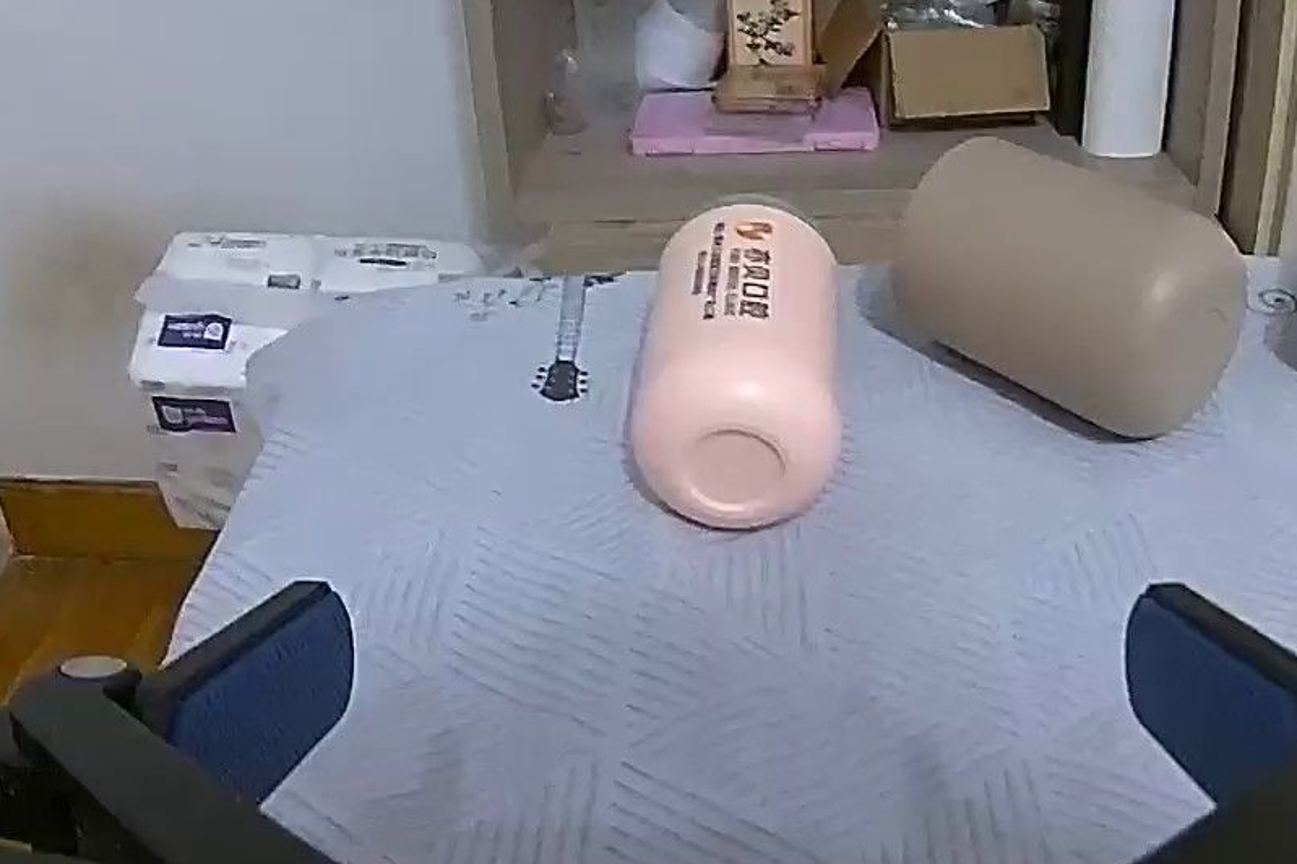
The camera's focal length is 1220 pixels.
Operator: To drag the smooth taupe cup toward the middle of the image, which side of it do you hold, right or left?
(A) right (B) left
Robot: (B) left
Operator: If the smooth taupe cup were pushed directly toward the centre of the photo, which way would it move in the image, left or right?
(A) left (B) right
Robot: (A) left
